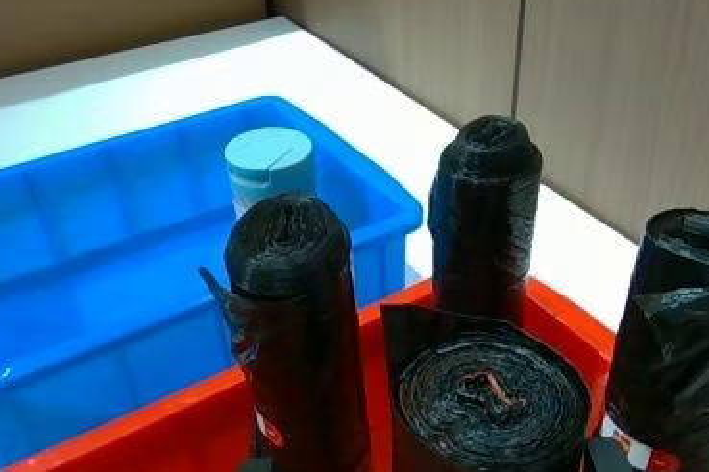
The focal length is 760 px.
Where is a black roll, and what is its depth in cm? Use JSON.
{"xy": [485, 187], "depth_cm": 27.3}
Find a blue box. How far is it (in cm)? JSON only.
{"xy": [50, 302], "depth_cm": 44.3}
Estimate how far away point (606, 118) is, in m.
0.486
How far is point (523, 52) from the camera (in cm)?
52.9
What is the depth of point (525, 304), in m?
0.348
